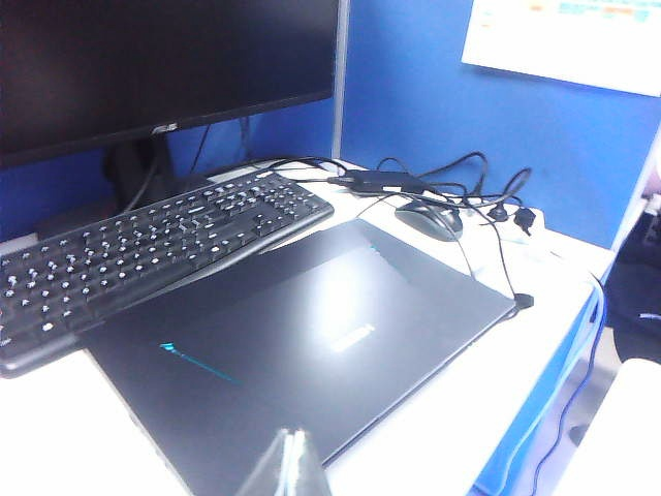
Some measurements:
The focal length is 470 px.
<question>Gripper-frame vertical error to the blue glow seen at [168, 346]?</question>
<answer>Down 7.3 in</answer>
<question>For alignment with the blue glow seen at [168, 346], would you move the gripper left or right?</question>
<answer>Left</answer>
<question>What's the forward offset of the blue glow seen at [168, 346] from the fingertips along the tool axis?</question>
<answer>9.5 in</answer>
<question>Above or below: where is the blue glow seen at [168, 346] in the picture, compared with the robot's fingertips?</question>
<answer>Above</answer>
